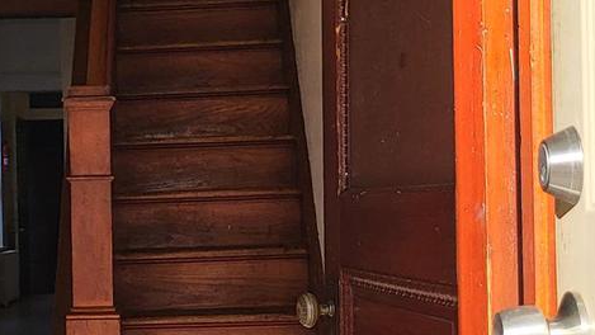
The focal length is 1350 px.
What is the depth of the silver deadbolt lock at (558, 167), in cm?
107.1
